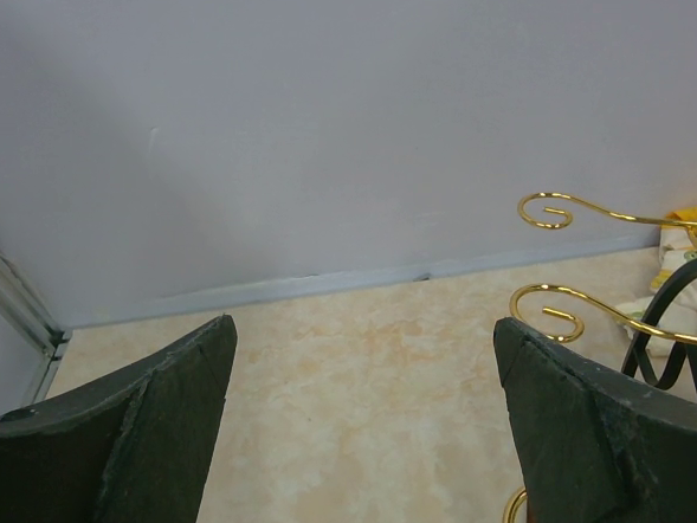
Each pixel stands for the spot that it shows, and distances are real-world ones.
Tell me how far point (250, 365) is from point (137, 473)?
506 mm

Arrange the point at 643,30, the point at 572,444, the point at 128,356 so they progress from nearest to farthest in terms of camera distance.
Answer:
the point at 572,444, the point at 643,30, the point at 128,356

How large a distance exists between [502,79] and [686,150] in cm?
28.6

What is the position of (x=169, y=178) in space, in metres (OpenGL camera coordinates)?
(-0.211, 0.099, -0.554)

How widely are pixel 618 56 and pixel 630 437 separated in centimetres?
55.5

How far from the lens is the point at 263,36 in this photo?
459mm

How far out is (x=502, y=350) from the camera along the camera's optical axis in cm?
14.0

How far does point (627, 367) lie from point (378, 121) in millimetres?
357

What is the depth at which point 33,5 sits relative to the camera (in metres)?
0.426

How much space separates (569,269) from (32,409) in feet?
2.187

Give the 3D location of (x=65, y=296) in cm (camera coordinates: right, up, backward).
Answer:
(-40.1, -5.0, -66.1)

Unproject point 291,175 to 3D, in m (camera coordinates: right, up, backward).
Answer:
(-0.069, 0.104, -0.566)

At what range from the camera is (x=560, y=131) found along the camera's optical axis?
0.554 metres

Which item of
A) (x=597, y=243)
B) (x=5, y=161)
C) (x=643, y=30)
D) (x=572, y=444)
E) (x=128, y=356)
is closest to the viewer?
(x=572, y=444)

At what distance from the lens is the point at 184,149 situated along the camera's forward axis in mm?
532

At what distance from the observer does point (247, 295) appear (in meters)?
0.667

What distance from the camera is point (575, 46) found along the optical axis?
488mm

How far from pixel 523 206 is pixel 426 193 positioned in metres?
0.137

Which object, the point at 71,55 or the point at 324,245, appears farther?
the point at 324,245

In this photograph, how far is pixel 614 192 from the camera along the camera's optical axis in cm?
61.9

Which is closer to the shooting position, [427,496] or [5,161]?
[427,496]

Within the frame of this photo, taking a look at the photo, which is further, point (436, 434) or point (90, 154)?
point (90, 154)

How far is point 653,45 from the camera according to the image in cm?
49.2
